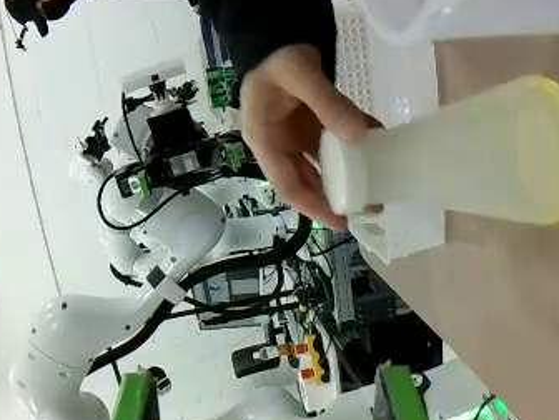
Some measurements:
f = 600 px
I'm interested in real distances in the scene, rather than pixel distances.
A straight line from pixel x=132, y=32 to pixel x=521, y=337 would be 3780 millimetres long.
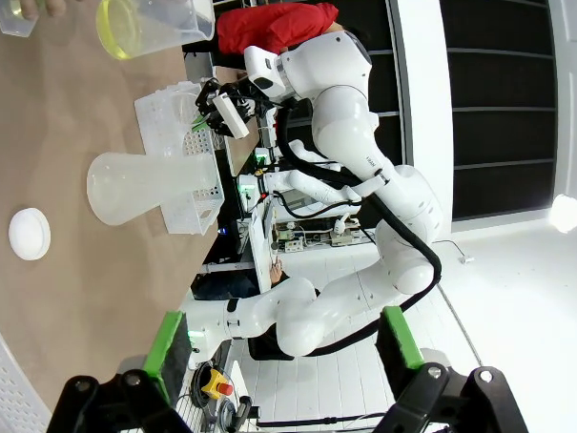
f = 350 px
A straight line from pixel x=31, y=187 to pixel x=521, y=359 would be 3816 millimetres long.
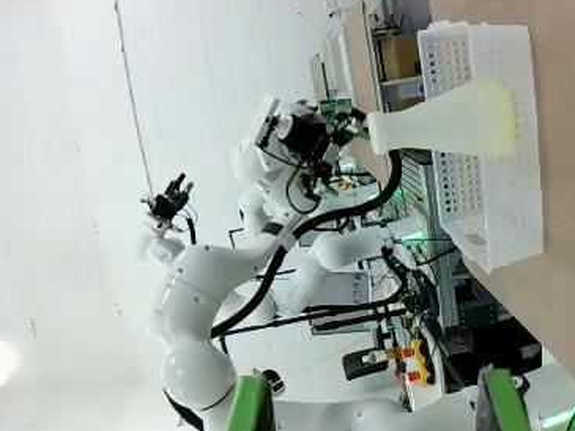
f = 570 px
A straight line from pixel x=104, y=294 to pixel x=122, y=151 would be 1162 millimetres long.
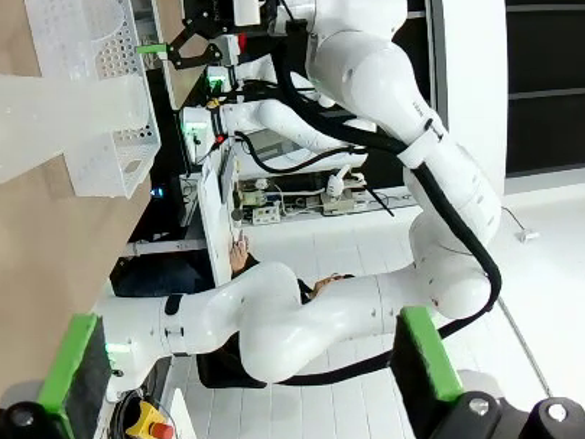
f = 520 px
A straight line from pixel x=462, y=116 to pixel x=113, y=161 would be 4726 millimetres long.
